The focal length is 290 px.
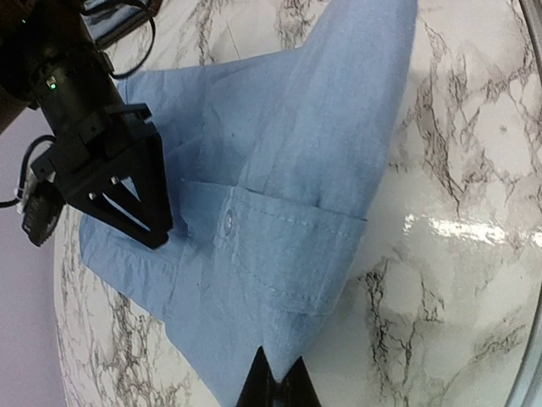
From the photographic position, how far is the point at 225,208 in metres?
0.233

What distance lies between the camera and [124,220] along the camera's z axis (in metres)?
0.182

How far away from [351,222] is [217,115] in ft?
0.648

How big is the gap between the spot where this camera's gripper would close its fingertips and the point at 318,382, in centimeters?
12.8

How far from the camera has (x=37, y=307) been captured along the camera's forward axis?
44.1cm

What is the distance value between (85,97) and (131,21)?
0.356 meters

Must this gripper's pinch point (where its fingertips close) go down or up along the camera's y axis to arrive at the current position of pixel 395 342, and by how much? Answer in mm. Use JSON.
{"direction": "down", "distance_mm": 37}

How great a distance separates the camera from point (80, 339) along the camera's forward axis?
383 millimetres

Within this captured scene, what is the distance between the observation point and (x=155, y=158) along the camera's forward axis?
196 millimetres

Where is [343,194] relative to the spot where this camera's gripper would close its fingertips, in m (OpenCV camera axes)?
(0.022, -0.058, 0.005)

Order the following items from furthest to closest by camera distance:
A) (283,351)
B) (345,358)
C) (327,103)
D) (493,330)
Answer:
1. (345,358)
2. (493,330)
3. (327,103)
4. (283,351)

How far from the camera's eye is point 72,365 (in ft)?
1.346

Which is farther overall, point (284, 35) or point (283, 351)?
point (284, 35)

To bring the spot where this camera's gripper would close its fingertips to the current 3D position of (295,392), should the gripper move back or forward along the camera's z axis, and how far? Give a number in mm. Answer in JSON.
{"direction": "back", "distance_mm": 30}

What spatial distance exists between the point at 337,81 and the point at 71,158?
0.500 ft

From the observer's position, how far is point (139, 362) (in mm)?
294

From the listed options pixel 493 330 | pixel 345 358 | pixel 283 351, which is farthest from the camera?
pixel 345 358

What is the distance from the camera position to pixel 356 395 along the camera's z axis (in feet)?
0.570

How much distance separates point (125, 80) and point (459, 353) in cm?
49.4

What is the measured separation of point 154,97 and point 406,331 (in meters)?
0.350

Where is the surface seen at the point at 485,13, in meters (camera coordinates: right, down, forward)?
(0.164, -0.153, 0.145)

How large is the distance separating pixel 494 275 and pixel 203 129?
0.264 metres

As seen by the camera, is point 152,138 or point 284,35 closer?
point 152,138

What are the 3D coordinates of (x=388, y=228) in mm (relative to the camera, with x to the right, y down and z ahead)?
(74, 13, 178)

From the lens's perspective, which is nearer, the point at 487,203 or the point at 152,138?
the point at 487,203

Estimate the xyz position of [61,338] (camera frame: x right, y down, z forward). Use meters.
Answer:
(-0.449, 0.270, 0.437)

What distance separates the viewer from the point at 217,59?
10.62 inches
